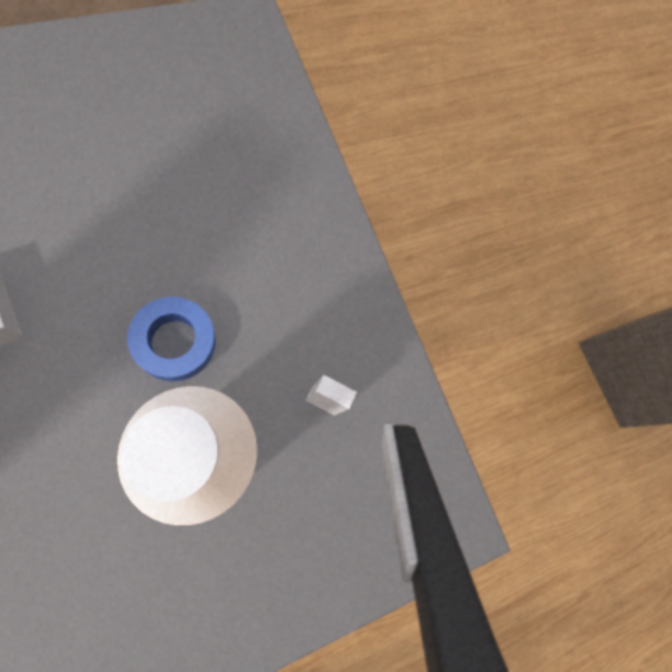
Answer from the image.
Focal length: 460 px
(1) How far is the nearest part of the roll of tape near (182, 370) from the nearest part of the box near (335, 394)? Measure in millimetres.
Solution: around 75 mm
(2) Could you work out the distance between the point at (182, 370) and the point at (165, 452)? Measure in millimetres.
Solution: around 165 mm
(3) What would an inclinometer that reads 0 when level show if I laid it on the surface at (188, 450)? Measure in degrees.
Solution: around 0°
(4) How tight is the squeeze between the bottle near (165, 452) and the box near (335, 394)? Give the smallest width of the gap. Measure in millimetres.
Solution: around 47 mm
